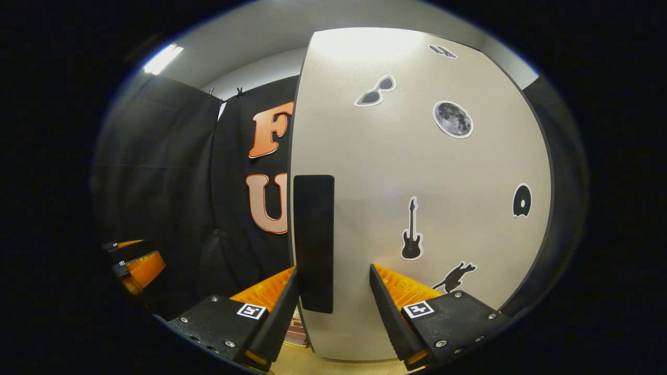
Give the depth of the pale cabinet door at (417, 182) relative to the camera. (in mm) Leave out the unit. 124
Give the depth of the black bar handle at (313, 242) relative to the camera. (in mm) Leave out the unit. 121
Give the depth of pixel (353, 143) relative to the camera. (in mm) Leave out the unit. 136
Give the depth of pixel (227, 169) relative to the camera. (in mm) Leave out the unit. 641
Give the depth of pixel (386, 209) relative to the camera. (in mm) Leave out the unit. 130
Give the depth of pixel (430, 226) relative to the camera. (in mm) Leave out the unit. 121
